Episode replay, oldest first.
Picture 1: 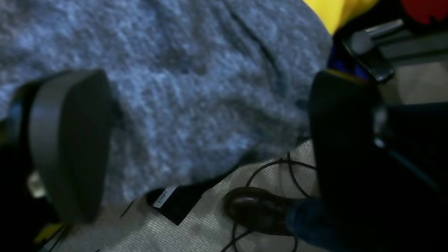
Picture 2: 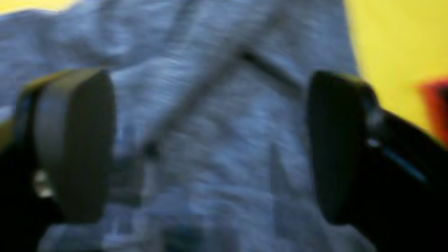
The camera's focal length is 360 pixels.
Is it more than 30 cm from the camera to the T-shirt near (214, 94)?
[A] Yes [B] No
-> [B]
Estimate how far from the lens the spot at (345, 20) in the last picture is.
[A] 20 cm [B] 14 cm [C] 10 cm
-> [A]
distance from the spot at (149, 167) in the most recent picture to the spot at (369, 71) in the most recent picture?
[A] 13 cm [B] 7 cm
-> [A]
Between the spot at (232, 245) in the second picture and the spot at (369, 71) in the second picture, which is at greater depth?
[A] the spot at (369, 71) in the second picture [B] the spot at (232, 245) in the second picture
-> [A]
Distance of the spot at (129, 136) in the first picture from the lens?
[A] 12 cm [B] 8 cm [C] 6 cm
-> [A]
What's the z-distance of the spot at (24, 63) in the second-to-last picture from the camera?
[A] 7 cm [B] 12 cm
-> [B]
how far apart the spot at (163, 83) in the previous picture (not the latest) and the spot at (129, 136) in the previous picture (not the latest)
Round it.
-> 2 cm
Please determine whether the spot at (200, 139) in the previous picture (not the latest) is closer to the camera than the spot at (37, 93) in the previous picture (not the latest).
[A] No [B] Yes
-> [A]
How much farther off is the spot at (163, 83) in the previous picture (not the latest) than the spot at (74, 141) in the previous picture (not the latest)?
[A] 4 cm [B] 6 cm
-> [A]
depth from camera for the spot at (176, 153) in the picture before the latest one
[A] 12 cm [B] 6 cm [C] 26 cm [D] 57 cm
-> [A]
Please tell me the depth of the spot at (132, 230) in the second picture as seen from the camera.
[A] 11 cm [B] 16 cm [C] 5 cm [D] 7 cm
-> [B]
